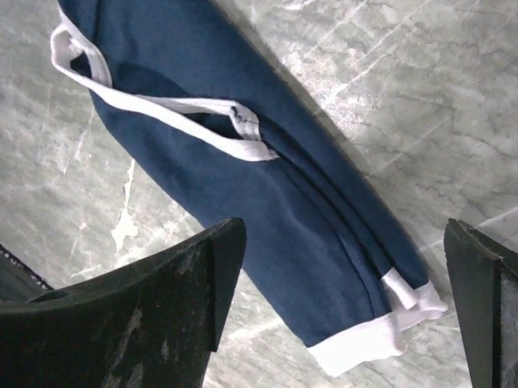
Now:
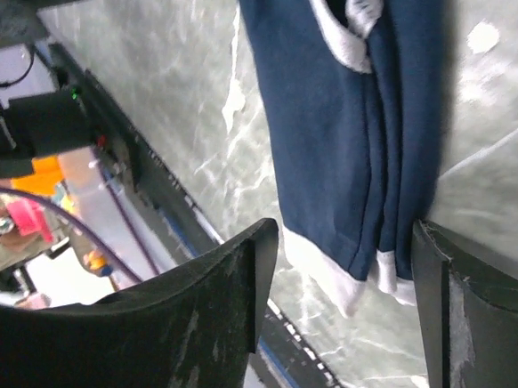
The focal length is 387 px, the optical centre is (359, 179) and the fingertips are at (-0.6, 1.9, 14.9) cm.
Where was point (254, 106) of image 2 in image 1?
[150, 235]
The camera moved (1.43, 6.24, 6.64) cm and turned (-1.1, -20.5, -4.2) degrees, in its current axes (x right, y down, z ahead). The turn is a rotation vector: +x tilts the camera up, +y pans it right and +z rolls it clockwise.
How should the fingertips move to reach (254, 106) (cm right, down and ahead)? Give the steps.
Same point in image 1: (150, 235)
Lens distortion: small
Without the rotation = (150, 235) rotated by (1.1, 20.5, 4.2) degrees = (303, 213)
Shift in y = 213 - 106 = 107 px
Pixels from centre = 213 - 179 = 34 px
Depth = (focal length * move down - pixels from centre * move ahead) / shift = (387 * 6.24 - 34 * 6.64) / 107 = (2414.88 - 225.76) / 107 = 2189.12 / 107 = 20.5 cm
Right of the camera = (x - centre x) * depth / focal length = (254 - 359) * 20.5 / 387 = -5.6 cm
Down from the camera = (y - centre y) * depth / focal length = (106 - 179) * 20.5 / 387 = -3.9 cm
Offset = (right, down, depth) - fingertips = (-5.6, -3.9, 20.5) - (-0.6, 1.9, 14.9) = (-5.0, -5.8, 5.6) cm
Between the fingers? no
